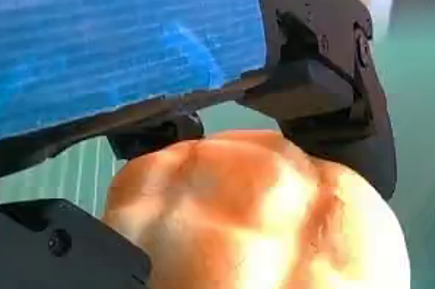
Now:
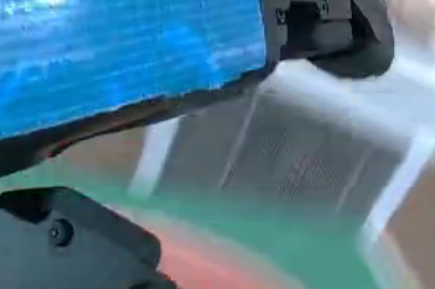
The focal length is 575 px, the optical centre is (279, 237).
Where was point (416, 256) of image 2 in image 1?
out of view
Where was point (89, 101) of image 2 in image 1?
on the gripper
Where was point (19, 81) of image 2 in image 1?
on the gripper
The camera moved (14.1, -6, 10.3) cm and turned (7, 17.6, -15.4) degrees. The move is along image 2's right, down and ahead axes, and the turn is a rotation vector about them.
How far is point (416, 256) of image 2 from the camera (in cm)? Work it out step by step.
Match in image 1: out of view, so can't triangulate
Estimated depth ≈ 201.9 cm
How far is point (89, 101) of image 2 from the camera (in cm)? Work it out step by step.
Match in image 1: it moves with the camera, so can't triangulate
Estimated depth ≈ 6.3 cm
